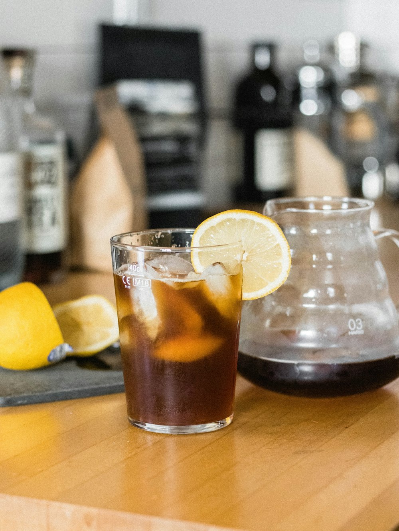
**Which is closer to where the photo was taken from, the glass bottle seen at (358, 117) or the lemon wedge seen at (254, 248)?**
the lemon wedge

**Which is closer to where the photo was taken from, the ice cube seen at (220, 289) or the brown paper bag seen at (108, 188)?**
the ice cube

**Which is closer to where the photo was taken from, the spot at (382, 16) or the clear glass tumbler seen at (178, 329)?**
the clear glass tumbler seen at (178, 329)

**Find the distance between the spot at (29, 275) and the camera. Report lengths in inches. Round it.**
44 inches

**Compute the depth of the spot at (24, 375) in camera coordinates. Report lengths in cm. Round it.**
80 centimeters

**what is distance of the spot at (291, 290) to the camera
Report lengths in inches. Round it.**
30 inches

